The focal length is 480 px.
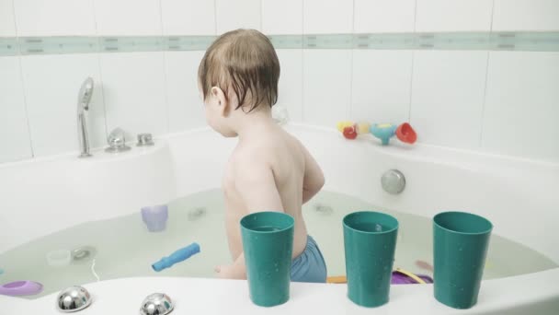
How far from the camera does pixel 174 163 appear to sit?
1.82m

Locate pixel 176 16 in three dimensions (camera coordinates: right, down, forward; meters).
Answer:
(-0.41, -0.56, 1.88)

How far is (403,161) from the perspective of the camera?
1604mm

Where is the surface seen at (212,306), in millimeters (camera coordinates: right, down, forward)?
(-90, 200, 642)

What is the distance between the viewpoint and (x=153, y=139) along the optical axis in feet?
6.09

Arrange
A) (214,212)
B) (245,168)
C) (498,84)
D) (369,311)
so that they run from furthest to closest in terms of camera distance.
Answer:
(214,212) → (498,84) → (245,168) → (369,311)

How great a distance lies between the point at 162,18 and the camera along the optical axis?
6.02ft

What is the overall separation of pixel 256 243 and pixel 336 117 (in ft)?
4.76

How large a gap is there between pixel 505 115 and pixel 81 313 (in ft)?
4.43

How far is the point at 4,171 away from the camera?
1419mm

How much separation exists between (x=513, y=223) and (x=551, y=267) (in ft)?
0.56

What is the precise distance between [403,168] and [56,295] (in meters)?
1.20

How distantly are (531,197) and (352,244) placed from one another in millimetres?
961

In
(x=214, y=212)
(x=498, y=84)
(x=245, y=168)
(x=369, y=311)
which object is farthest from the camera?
(x=214, y=212)

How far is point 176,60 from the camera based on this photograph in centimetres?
192

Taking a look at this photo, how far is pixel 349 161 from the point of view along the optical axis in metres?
1.76

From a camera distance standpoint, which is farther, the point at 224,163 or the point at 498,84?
the point at 224,163

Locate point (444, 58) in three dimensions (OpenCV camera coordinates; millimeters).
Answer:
(555, -332, 1601)

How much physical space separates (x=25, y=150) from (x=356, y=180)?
112cm

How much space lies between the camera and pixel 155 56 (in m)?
1.84

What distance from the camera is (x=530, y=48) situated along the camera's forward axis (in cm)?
142

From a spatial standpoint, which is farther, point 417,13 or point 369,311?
point 417,13
